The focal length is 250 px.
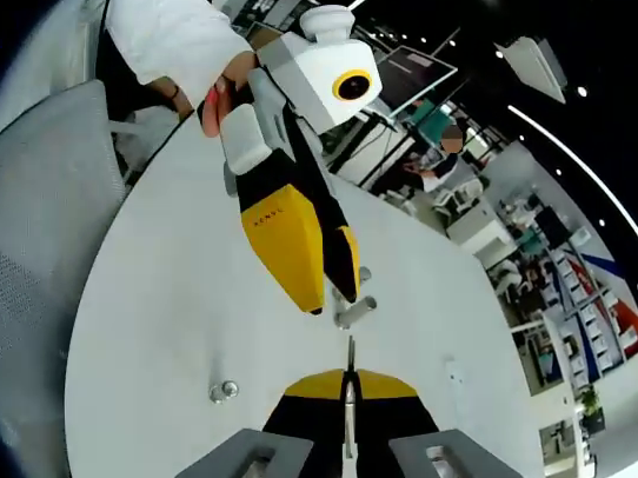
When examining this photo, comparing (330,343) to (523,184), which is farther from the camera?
(523,184)

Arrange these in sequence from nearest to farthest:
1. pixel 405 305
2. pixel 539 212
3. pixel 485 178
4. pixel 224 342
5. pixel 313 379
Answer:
pixel 313 379 → pixel 224 342 → pixel 405 305 → pixel 539 212 → pixel 485 178

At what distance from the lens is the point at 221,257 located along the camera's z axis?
0.978ft

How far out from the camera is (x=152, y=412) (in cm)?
14.4

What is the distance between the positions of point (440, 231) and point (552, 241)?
193.4 centimetres

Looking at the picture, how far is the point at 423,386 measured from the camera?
13.04 inches

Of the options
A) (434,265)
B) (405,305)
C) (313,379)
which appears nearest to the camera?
(313,379)

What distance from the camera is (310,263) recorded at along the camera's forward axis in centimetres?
10.6

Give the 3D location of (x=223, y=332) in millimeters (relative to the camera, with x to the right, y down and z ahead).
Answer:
(-104, 97, 239)

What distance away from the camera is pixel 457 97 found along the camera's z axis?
4.865 feet

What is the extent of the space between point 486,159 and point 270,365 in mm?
6128

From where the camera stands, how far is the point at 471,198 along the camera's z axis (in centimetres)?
313.3

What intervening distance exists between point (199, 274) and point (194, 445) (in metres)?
0.187

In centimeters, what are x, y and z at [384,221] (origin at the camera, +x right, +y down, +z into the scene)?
(16.1, -4.4, 60.4)

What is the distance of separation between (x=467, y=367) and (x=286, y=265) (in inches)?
21.38

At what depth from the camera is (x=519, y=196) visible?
395.5 cm

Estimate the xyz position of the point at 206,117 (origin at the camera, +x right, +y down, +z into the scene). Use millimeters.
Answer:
(-84, -91, 155)

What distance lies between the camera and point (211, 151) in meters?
0.415

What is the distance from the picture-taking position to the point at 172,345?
0.199 metres

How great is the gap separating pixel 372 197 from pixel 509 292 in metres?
4.089

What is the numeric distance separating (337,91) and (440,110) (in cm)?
189.4

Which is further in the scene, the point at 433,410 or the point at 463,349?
the point at 463,349

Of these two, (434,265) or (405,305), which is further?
(434,265)
